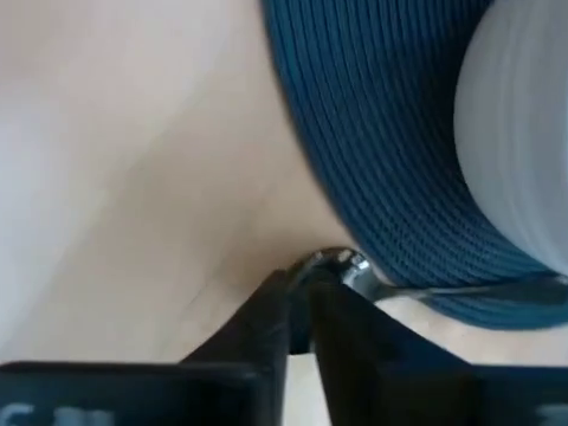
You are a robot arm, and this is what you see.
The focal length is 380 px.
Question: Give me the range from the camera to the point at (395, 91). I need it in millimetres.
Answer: From the lens, the point at (395, 91) is about 163mm away.

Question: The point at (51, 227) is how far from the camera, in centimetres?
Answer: From where the picture was taken, the point at (51, 227) is about 12.1cm away.

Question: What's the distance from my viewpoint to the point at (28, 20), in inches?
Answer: The estimated depth of the point at (28, 20) from the camera is 4.3in.

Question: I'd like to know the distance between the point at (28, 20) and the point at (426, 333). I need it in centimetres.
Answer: The point at (28, 20) and the point at (426, 333) sit about 20.9cm from each other.

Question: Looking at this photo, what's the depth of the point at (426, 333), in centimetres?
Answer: The point at (426, 333) lies at roughly 19.8cm from the camera.

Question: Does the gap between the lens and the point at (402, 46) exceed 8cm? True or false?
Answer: true

